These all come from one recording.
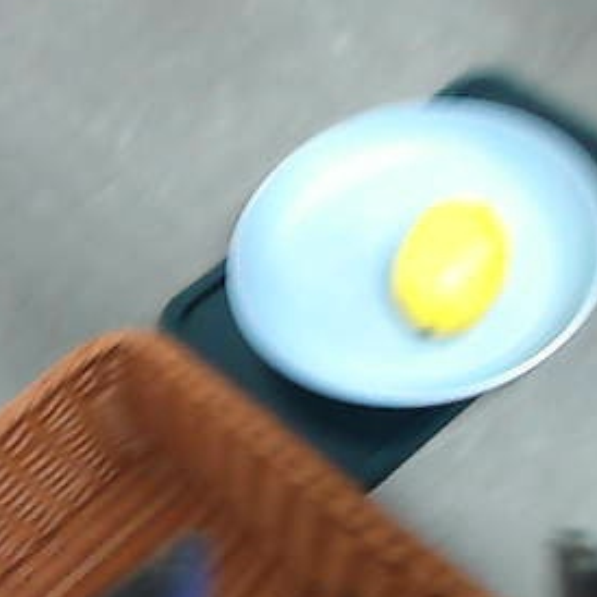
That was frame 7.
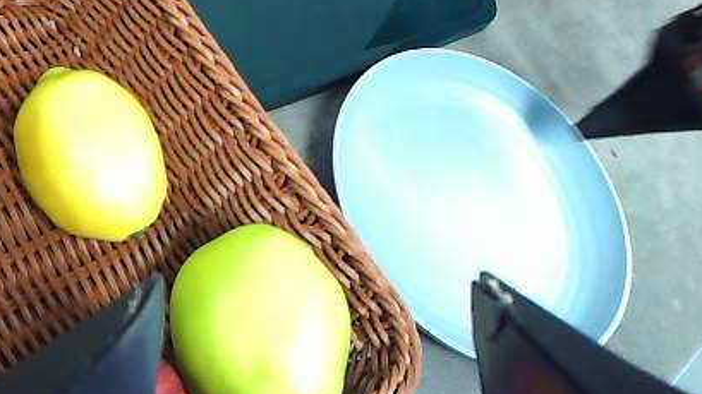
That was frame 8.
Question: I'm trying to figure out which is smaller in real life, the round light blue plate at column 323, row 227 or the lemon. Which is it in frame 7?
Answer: the lemon

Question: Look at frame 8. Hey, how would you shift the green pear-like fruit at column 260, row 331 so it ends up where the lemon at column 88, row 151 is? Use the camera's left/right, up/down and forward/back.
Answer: 0.069 m left, then 0.064 m up, then 0.026 m forward

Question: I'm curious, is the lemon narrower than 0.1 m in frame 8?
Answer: yep

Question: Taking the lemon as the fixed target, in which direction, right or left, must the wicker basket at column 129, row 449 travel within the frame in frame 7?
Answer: right

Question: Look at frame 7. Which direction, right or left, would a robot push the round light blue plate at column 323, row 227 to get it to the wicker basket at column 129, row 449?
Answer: left

